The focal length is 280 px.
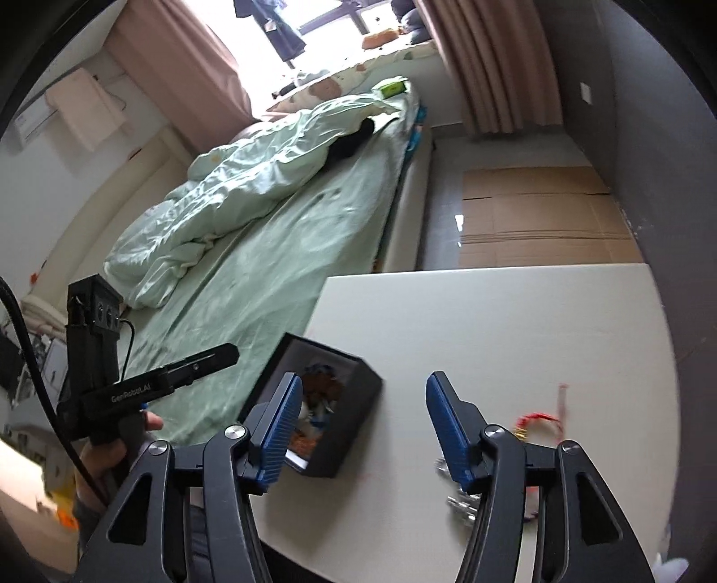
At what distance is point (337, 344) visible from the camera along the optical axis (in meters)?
0.325

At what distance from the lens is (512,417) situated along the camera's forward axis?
197 millimetres

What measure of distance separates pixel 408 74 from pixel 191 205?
1312 millimetres

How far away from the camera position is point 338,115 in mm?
636

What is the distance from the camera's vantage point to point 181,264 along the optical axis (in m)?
0.755

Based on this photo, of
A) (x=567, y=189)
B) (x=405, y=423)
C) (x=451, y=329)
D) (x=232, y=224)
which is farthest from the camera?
(x=567, y=189)

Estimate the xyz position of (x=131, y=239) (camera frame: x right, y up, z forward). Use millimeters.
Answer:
(-1129, 340, 967)

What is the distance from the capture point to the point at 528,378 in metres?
0.209

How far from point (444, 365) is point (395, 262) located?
0.440 meters

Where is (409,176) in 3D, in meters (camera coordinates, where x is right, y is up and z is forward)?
(0.154, 0.432, 0.823)

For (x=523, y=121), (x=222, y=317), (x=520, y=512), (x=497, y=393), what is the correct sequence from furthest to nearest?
1. (x=523, y=121)
2. (x=222, y=317)
3. (x=497, y=393)
4. (x=520, y=512)

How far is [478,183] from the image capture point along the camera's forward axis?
1064 millimetres

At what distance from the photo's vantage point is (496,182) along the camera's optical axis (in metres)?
1.016

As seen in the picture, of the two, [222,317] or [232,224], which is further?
[232,224]

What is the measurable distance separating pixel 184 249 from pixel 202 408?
625 millimetres

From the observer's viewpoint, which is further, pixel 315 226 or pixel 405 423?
pixel 315 226

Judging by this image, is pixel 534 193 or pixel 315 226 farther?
pixel 534 193

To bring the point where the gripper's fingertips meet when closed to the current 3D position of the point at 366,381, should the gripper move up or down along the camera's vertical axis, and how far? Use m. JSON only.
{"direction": "down", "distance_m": 0.029}

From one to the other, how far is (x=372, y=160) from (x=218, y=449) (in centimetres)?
70.2

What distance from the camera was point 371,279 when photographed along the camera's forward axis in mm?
361

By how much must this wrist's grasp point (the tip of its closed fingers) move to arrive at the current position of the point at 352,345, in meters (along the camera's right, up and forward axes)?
(-0.013, -0.006, 0.187)

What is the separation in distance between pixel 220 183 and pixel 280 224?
2.057 feet

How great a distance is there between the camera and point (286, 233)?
0.552 m

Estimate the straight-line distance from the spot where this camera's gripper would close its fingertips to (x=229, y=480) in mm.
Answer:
82

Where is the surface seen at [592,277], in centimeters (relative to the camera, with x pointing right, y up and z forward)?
(24.7, 3.4, 21.9)

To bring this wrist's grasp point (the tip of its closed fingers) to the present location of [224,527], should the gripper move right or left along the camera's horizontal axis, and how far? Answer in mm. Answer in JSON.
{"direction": "left", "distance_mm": 32}

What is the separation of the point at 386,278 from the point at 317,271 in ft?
0.430
